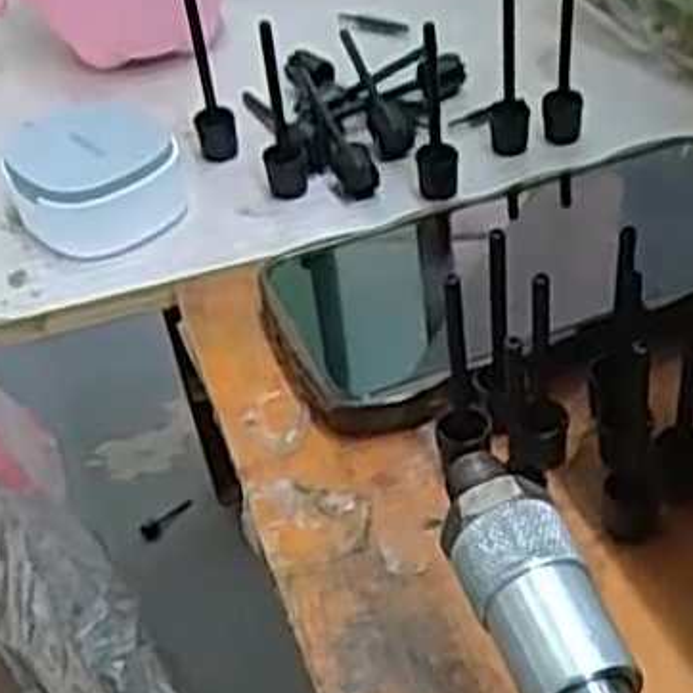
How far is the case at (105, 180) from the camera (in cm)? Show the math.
Edge pixels: (4, 180), (183, 180)
True size ≈ 6.3 cm
Apparent size = 183 - 4 = 179 px
Focal length ≈ 1250 px
Distance from the camera = focal length × true size / apparent size = 1250 × 6.3 / 179 = 44.0 cm
